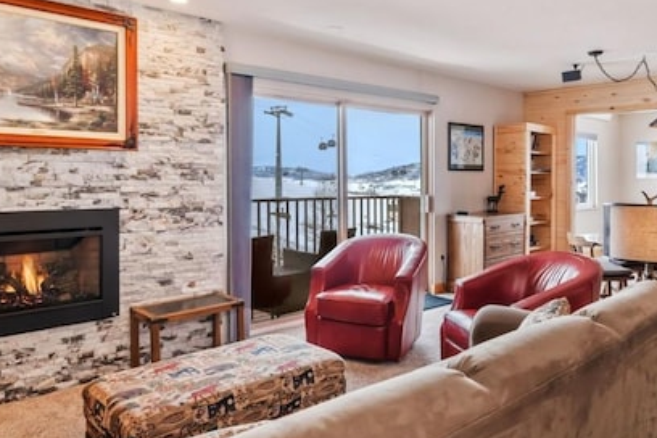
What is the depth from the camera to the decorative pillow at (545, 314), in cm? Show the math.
Edges: (520, 324), (570, 309)
True size across the line of sight ≈ 20.0 cm
Size in the image = √((570 - 520)² + (324 - 309)²) = 52 px
Focal length ≈ 540 px
Distance from the camera = focal length × true size / size in the image = 540 × 20.0 / 52 = 207.7 cm
